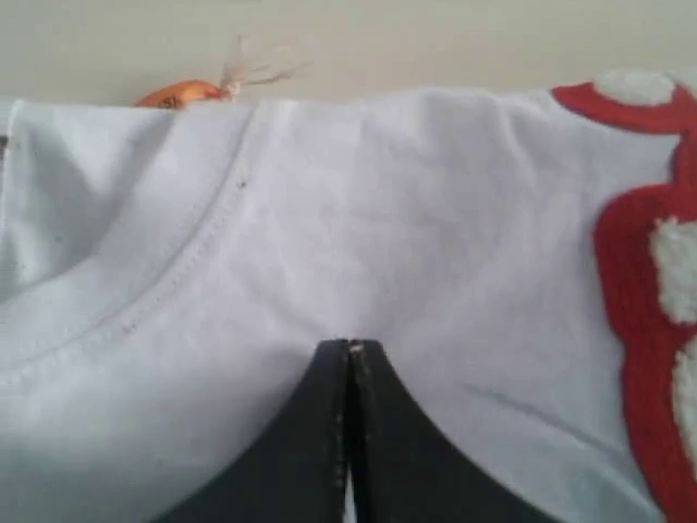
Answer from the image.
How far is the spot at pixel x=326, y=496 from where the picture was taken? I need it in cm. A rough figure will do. 6
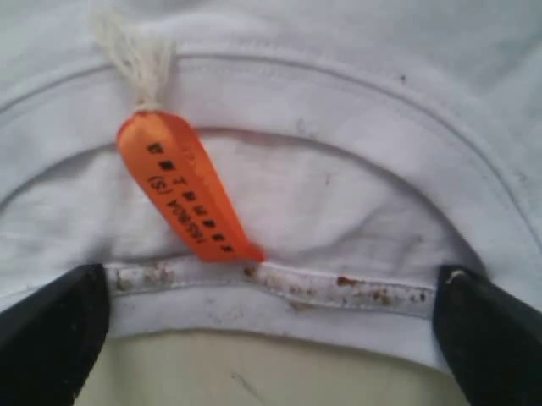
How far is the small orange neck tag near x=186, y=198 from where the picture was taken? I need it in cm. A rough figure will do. 10
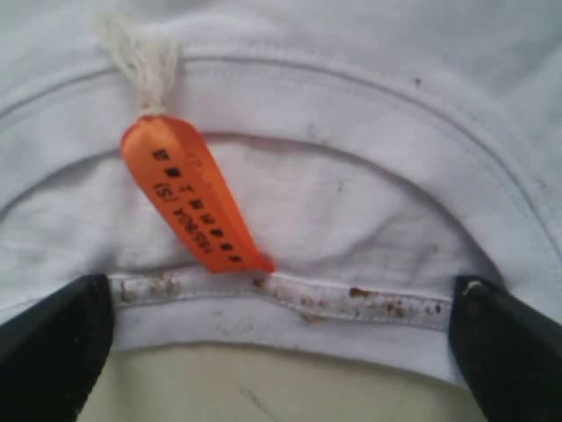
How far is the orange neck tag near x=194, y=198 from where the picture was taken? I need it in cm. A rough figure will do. 10
